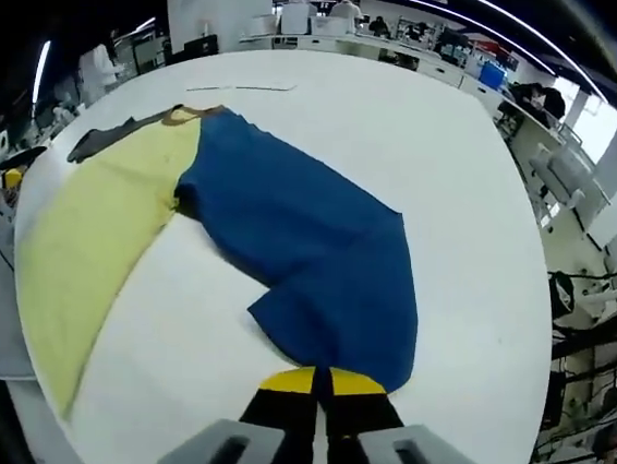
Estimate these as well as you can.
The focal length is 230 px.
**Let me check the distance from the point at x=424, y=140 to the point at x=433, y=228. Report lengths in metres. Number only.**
0.17

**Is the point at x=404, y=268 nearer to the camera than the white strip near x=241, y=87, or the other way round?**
point at x=404, y=268

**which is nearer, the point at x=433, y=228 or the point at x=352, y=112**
point at x=433, y=228

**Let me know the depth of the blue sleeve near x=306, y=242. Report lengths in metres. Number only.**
0.16

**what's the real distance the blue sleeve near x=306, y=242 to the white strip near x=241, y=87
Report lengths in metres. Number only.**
0.42

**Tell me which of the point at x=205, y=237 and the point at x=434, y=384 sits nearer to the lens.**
point at x=434, y=384

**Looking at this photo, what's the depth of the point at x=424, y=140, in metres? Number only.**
0.28

